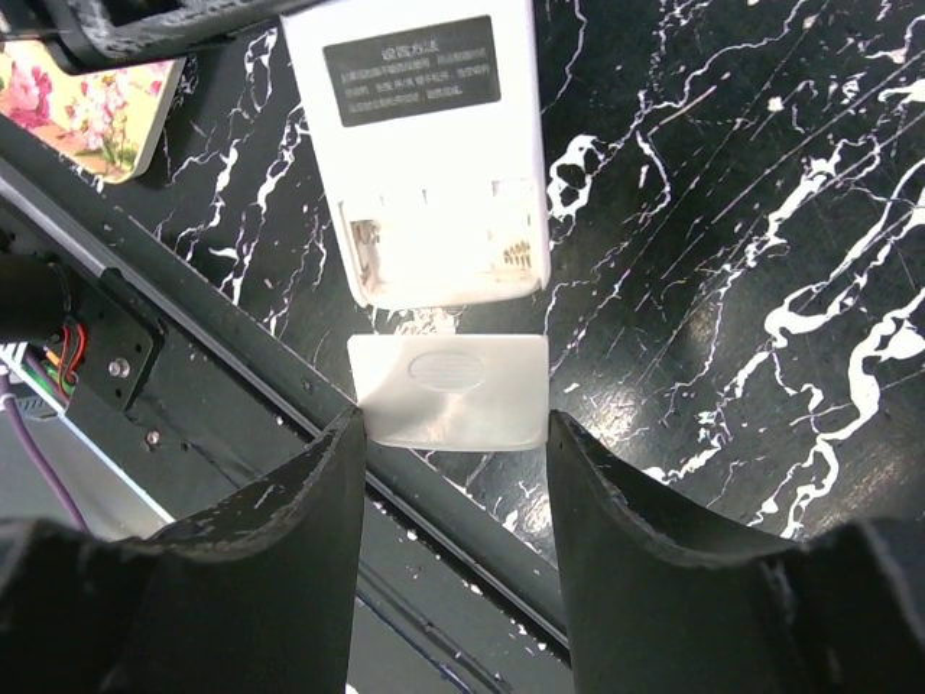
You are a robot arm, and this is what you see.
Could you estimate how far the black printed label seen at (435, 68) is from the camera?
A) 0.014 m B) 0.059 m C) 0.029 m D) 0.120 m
D) 0.120 m
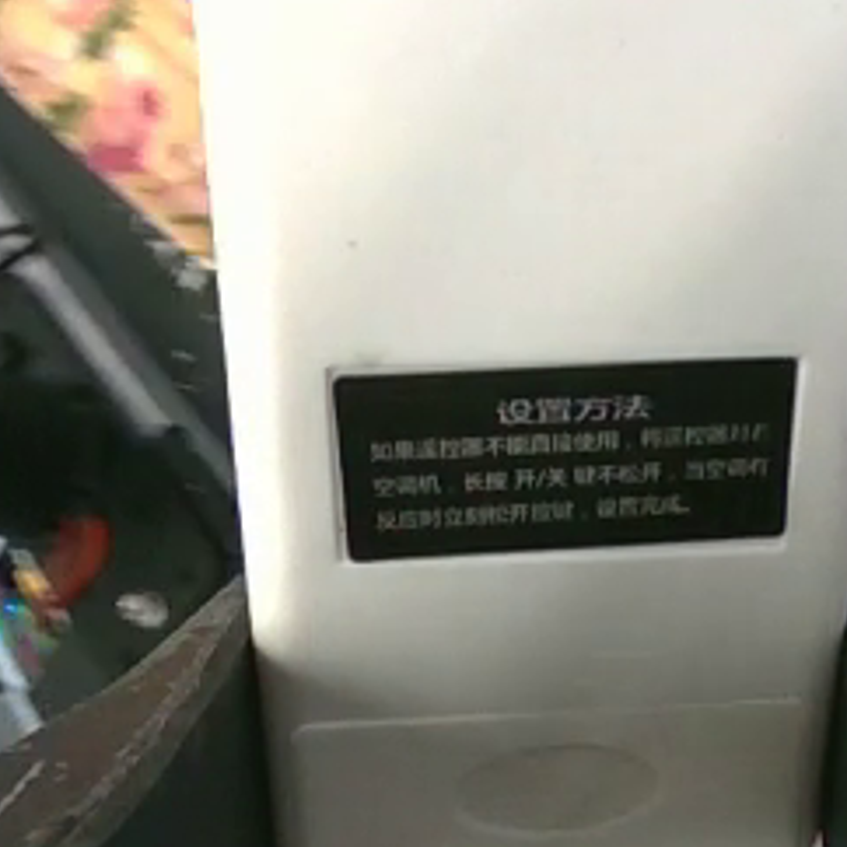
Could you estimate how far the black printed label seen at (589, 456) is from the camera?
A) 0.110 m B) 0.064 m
A) 0.110 m
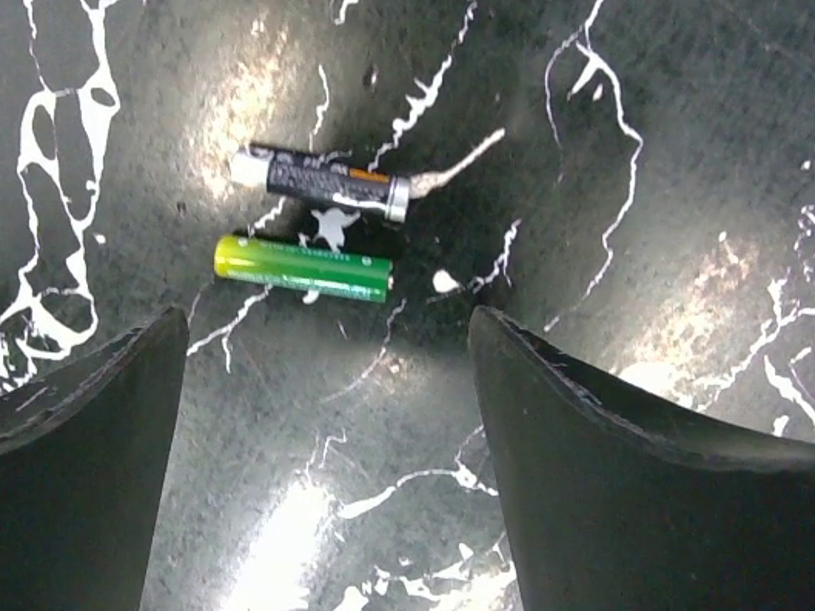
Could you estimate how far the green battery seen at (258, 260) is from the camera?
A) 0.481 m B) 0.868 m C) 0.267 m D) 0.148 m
D) 0.148 m
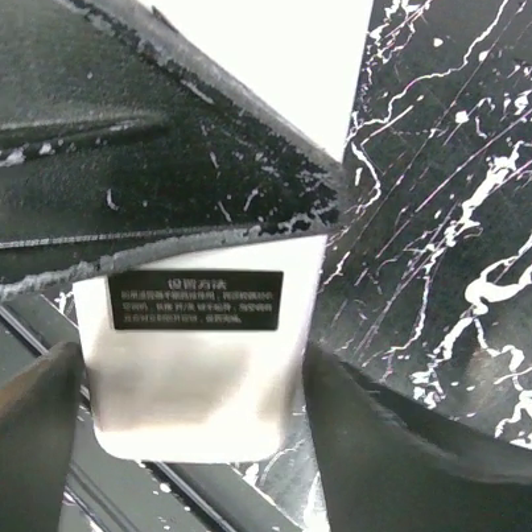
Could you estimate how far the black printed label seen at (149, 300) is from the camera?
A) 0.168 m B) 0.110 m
B) 0.110 m
